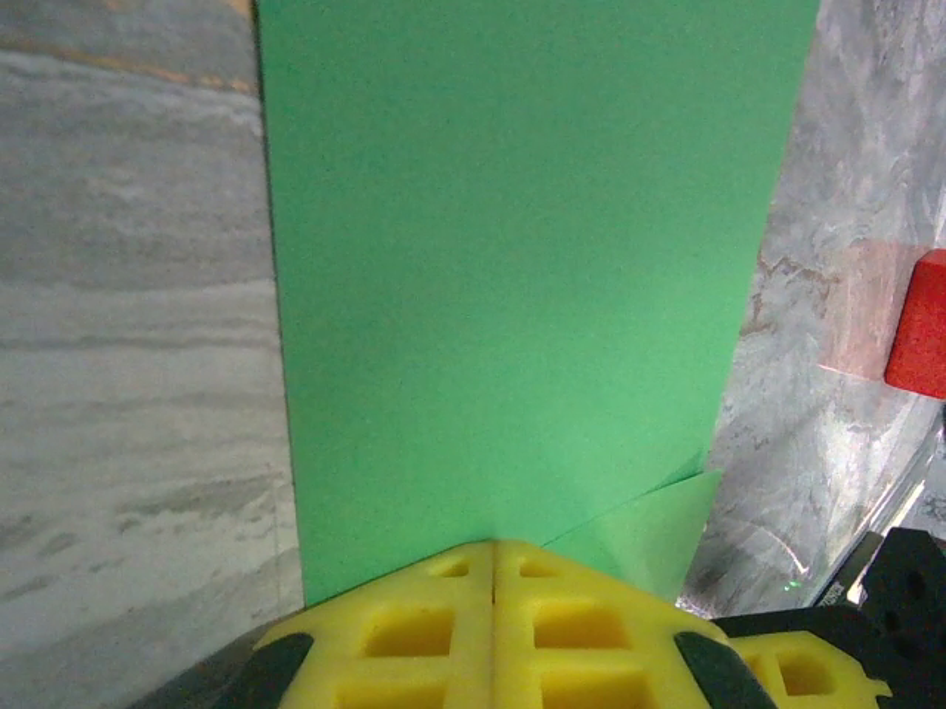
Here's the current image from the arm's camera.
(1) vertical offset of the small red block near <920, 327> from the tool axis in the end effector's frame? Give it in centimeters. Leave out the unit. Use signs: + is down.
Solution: +2.6
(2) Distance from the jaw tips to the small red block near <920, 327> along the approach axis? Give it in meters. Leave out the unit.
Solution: 0.168
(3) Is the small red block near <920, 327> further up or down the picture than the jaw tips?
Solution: up
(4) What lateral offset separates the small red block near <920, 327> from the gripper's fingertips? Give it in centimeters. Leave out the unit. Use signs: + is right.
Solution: +19.1
